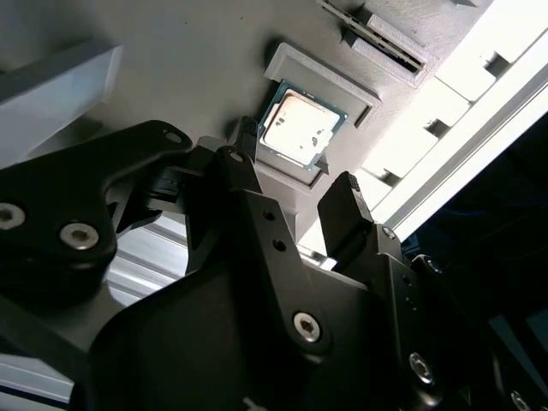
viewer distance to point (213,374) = 0.06 m
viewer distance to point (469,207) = 1.16 m
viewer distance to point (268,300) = 0.07 m
